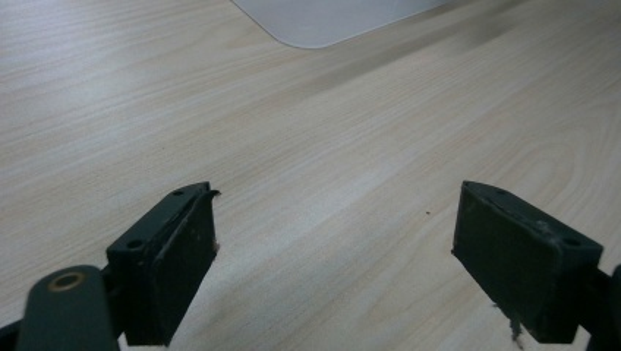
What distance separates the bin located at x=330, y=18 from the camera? roughly 25.0 cm
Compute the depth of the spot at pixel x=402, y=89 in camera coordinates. roughly 21.1 cm
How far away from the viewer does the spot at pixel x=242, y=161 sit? roughly 16.0 cm
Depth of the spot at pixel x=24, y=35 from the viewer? roughly 19.0 cm
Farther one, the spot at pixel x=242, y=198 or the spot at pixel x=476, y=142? the spot at pixel x=476, y=142
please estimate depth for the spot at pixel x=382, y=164 roughly 17.2 cm
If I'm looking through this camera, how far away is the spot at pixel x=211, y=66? roughly 19.8 cm
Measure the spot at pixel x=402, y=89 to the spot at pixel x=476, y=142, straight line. roughly 5.8 cm
